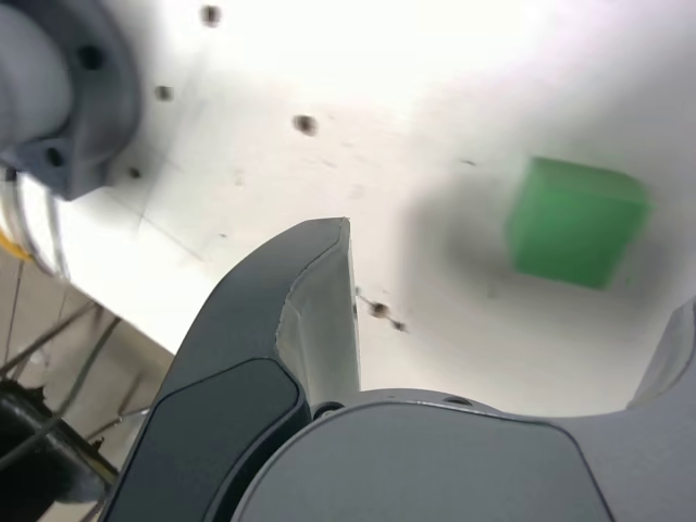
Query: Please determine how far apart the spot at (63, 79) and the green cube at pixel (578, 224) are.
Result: 25.0 cm
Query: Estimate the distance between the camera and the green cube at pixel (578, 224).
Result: 16.6 cm
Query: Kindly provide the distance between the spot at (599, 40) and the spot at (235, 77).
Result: 16.4 cm
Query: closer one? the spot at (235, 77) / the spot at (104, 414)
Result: the spot at (235, 77)
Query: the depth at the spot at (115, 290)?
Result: 32.4 cm
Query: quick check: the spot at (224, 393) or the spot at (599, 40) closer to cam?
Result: the spot at (224, 393)
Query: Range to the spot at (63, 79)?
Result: 21.1 cm
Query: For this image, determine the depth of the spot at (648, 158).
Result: 18.3 cm
